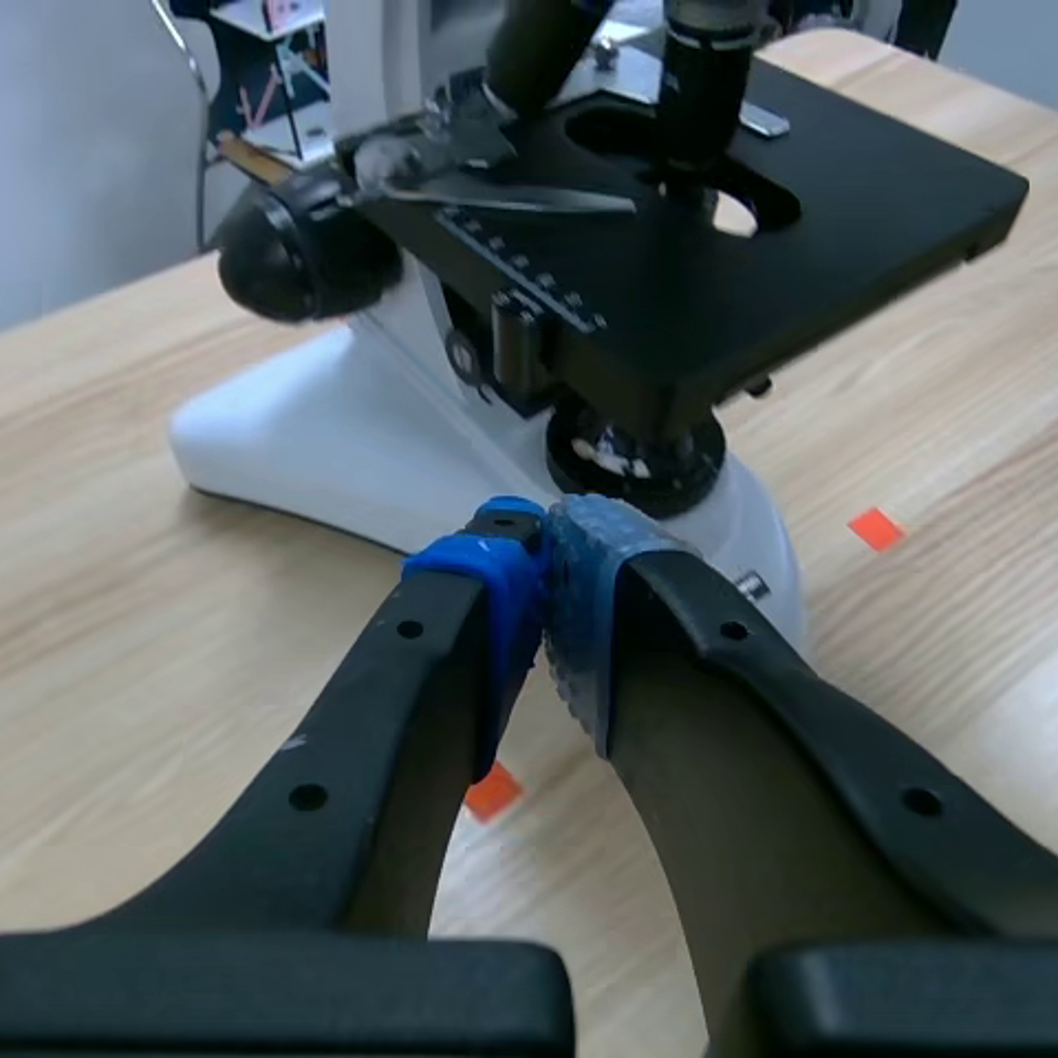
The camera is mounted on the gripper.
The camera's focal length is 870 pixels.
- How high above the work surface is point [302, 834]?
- About 25.2 cm
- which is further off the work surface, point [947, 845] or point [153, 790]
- Point [947, 845]
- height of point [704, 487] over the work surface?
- About 8.0 cm
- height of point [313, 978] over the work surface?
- About 26.6 cm
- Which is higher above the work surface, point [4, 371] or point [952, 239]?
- Point [952, 239]
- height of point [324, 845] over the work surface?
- About 25.2 cm
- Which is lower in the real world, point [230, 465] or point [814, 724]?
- Point [230, 465]
